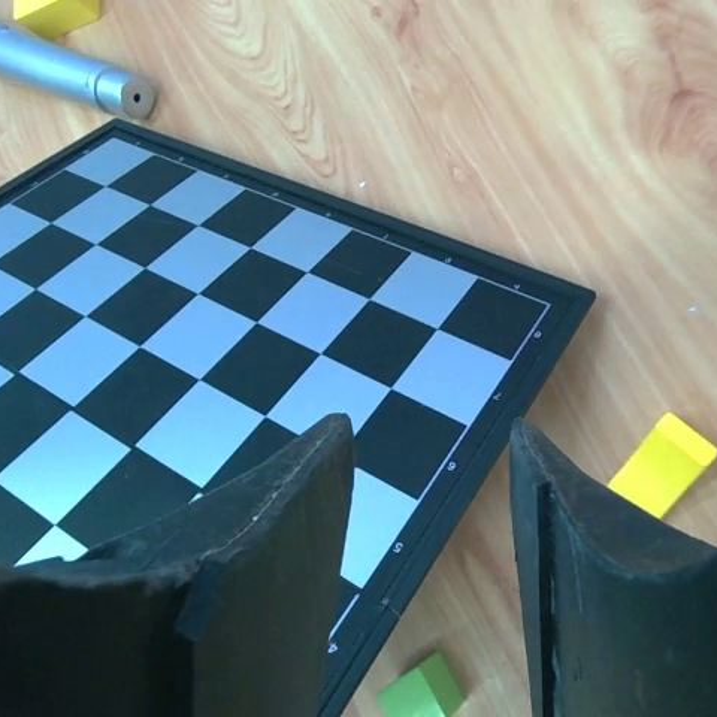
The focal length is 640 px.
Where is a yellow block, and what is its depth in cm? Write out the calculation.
Pixel: (672, 456)
Edges: (638, 448), (687, 487)
Size in pixels = sqrt((687 - 638)^2 + (487 - 448)^2) = 63 px
Actual size ≈ 2.4 cm
Distance = focal length * actual size / size in pixels = 640 * 2.4 / 63 = 24.4 cm
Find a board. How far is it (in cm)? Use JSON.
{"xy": [97, 342], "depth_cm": 28.6}
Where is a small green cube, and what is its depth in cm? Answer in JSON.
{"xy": [430, 675], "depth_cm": 27.7}
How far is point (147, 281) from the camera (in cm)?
30.8
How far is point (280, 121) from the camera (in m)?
0.37
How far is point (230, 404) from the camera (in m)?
0.26
